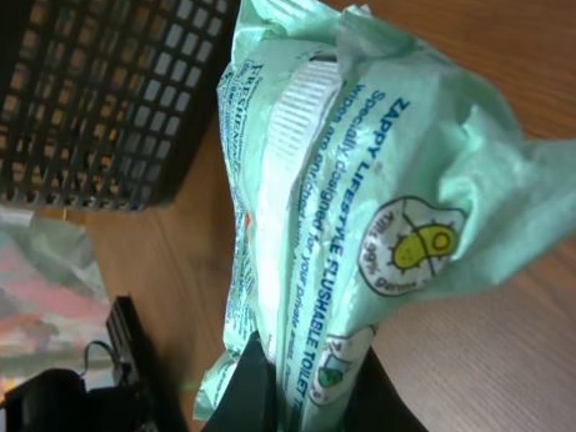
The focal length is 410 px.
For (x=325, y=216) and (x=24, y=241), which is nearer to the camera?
(x=325, y=216)

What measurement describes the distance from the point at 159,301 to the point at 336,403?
0.58m

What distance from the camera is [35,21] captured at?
0.40 meters

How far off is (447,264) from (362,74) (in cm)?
3.4

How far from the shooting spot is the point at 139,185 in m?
0.57

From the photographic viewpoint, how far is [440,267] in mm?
62

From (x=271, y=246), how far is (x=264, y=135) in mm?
21

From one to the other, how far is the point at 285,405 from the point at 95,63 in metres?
0.49

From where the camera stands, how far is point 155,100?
0.52m

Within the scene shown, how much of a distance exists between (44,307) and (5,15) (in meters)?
0.83

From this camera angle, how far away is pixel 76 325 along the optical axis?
3.574ft

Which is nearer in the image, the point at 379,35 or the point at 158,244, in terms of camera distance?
the point at 379,35

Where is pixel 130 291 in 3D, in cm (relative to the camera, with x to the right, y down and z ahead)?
(-26.5, 12.7, 68.6)

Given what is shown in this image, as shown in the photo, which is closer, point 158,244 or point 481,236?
point 481,236

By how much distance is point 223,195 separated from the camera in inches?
20.63

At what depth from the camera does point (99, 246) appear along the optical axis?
844 mm

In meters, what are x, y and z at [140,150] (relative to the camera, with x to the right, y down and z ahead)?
(-0.196, -0.087, 0.542)

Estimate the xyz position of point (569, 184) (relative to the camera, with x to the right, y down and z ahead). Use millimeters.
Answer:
(42, -5, 60)

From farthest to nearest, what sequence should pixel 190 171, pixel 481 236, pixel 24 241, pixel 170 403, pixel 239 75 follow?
1. pixel 24 241
2. pixel 190 171
3. pixel 170 403
4. pixel 239 75
5. pixel 481 236

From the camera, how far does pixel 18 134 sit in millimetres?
445

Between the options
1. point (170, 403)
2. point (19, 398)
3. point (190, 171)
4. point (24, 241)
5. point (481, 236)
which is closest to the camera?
point (481, 236)

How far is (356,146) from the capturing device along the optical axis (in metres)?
0.06

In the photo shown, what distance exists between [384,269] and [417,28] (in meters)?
0.35
